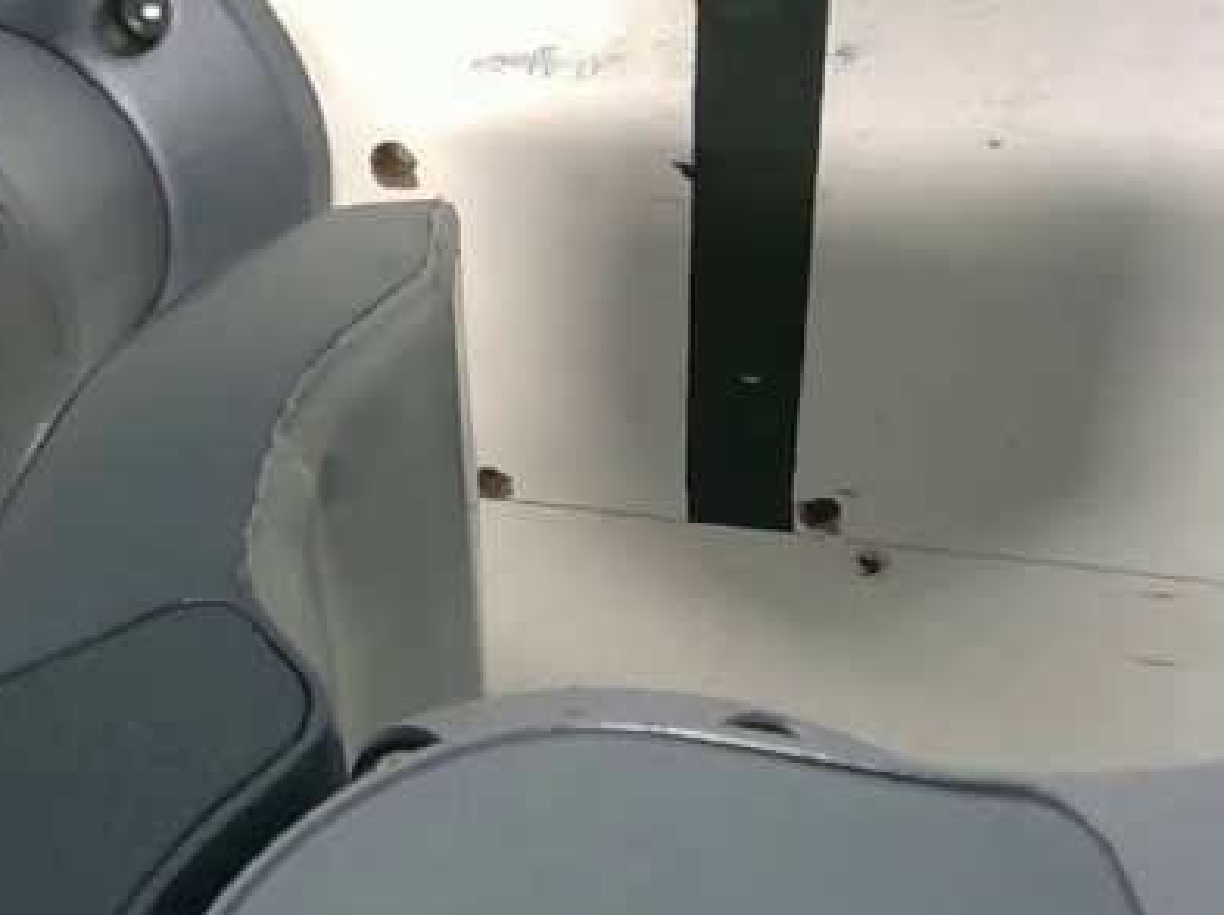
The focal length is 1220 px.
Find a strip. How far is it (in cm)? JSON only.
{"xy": [764, 91], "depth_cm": 19.2}
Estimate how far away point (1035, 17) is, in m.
0.176
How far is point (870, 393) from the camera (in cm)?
21.4
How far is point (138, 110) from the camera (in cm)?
19.9
